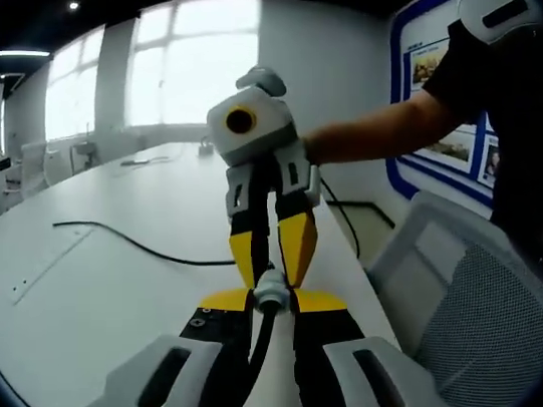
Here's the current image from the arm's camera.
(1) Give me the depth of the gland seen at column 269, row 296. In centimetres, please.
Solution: ~11.0 centimetres
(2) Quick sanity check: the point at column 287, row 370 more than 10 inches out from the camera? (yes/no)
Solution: no
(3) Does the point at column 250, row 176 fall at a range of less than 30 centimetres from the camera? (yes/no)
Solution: yes
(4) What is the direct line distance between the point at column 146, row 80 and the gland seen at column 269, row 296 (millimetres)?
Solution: ~3005 millimetres
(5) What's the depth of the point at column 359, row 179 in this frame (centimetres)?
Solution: ~241.9 centimetres
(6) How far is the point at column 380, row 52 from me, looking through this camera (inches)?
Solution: ~68.8 inches
